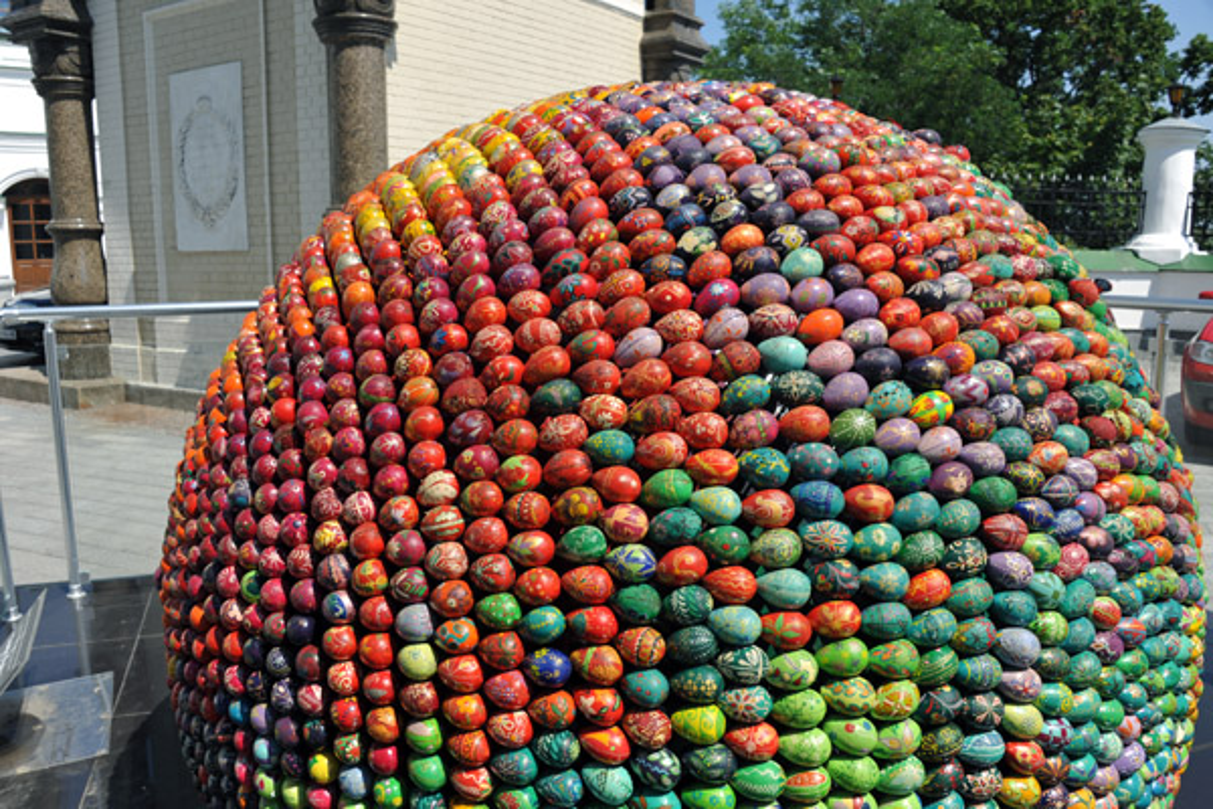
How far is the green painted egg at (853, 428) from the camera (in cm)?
145.2
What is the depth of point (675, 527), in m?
1.411
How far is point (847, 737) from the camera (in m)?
1.430
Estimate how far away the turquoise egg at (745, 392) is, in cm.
145.1
